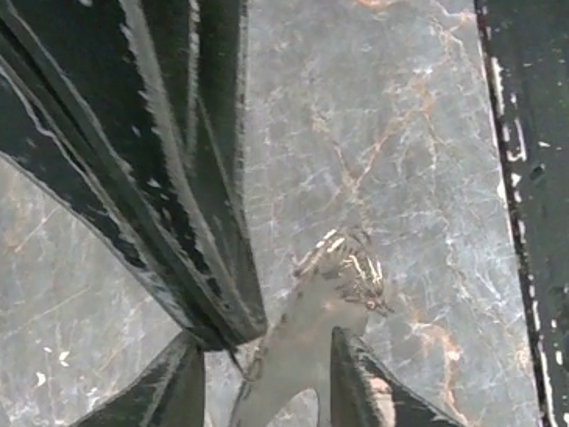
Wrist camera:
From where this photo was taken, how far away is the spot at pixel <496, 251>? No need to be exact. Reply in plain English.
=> Its depth is about 16 in.
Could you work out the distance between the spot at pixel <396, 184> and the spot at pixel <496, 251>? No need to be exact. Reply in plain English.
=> 3 in or so.
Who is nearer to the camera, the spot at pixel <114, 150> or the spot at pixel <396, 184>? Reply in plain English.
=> the spot at pixel <114, 150>
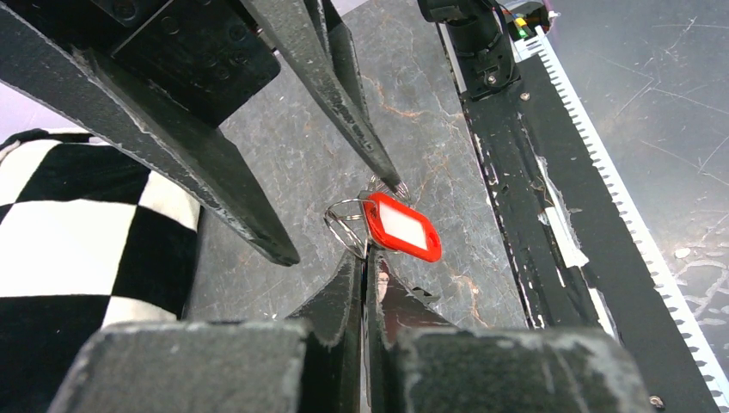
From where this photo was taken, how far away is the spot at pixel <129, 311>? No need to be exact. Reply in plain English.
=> Its depth is about 20 in.
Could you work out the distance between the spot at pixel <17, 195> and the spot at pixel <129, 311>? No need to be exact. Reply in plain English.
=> 10 in or so.
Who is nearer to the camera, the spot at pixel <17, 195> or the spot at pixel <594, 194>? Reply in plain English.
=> the spot at pixel <594, 194>
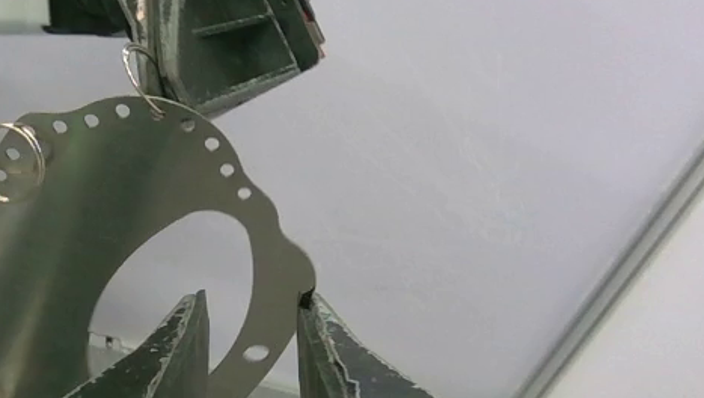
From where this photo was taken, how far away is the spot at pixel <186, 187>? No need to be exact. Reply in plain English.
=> Its depth is about 7 in.
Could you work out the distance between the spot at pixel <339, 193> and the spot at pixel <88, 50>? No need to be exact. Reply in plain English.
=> 13 in or so.
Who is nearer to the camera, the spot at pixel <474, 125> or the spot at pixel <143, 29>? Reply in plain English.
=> the spot at pixel <143, 29>
